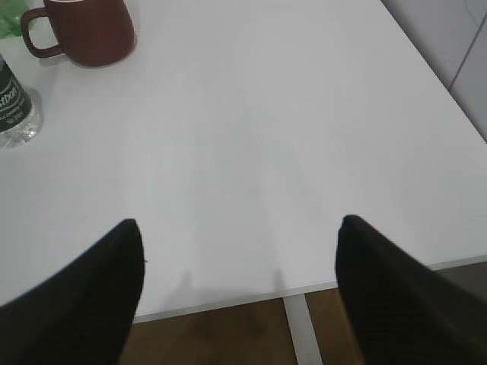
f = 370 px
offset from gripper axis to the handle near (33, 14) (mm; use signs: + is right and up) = (-193, 59)
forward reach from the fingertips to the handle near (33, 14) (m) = 0.29
